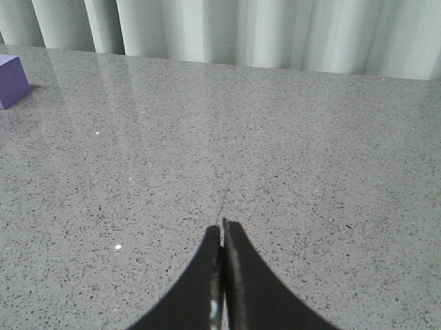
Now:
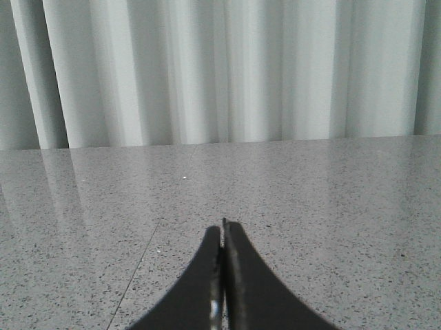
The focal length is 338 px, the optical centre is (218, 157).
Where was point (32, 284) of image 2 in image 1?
[101, 265]
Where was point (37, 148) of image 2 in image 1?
[92, 50]
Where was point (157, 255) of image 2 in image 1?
hidden
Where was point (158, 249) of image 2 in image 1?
hidden
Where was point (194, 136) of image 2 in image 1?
[263, 57]
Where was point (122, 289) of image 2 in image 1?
hidden
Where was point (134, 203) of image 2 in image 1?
[197, 159]
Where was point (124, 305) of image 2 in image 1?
hidden
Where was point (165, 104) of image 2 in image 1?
[233, 12]
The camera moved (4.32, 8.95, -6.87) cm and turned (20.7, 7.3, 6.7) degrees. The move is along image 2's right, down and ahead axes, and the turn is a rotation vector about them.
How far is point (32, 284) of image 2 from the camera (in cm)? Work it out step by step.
In image 1: (101, 265)
Lens distortion: small
With the camera's turn undone = (101, 265) rotated by (-20.7, -7.3, -6.7) degrees = (42, 460)
Disparity in y = 460 − 284 = 176 px
Pixels from centre = 460 − 157 = 303 px
Depth = (focal length × move down − pixels from centre × move ahead) ÷ disparity = (338 × 8.95 − 303 × (-6.87)) ÷ 176 = (3025.1 − (-2081.61)) ÷ 176 = 5106.71 ÷ 176 = 29.0 cm
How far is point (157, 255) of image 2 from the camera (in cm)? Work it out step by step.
In image 1: hidden, so can't triangulate
Depth by eye ≈ 32.4 cm
